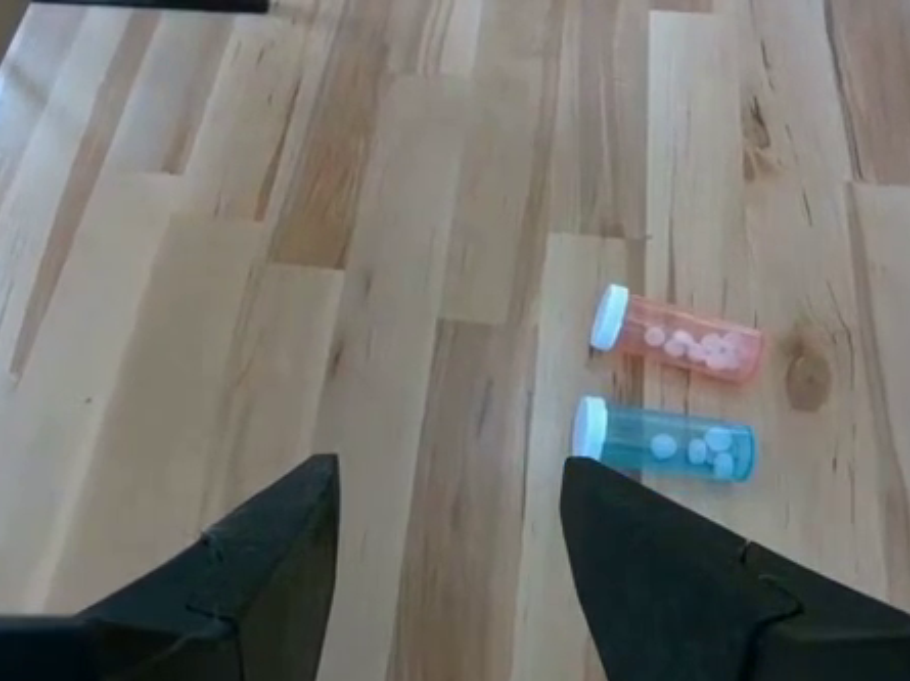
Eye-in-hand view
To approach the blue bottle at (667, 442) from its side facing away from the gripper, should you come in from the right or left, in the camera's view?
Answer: right
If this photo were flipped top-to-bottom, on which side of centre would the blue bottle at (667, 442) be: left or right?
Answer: right
